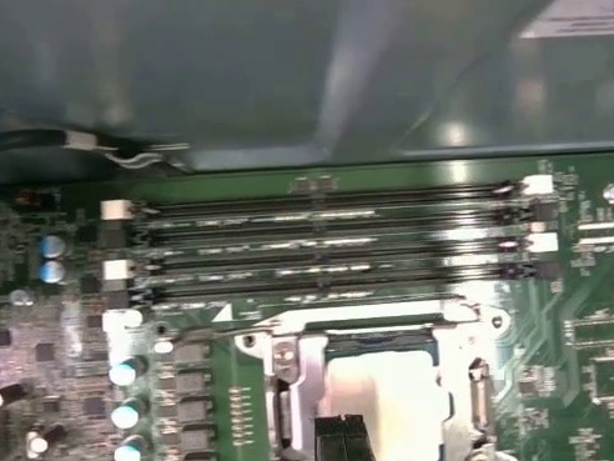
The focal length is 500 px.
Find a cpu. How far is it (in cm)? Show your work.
Location: (383, 396)
Endpoints: (324, 394), (448, 414)
Span in pixels = √((448 − 324)² + (414 − 394)²) = 126 px
Real span ≈ 4.6 cm
Distance from the camera = focal length × real span / span in pixels = 500 × 4.6 / 126 = 18.3 cm
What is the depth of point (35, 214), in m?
0.181
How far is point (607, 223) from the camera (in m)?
0.193
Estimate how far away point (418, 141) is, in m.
0.167
